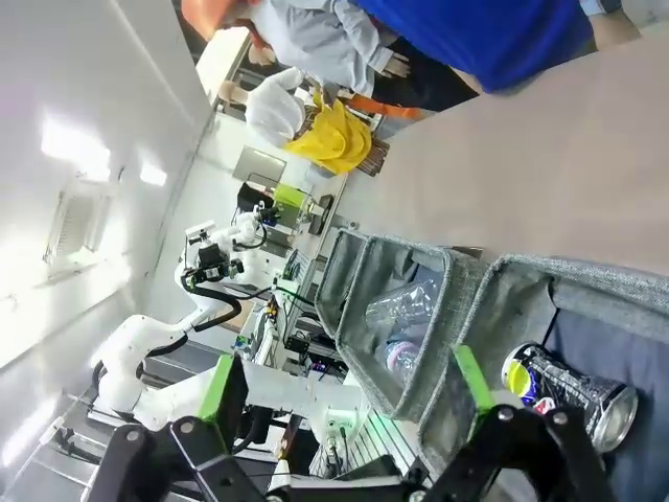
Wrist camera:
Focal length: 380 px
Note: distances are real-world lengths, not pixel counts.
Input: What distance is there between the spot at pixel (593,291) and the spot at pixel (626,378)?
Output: 8.8 centimeters
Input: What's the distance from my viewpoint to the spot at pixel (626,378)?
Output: 23.1 centimeters
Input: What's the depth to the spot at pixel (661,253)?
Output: 24.1 centimeters
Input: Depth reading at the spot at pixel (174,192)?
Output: 532.6 centimeters
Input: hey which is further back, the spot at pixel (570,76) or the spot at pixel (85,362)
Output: the spot at pixel (85,362)
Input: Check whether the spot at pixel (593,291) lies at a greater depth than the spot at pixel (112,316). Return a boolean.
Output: false
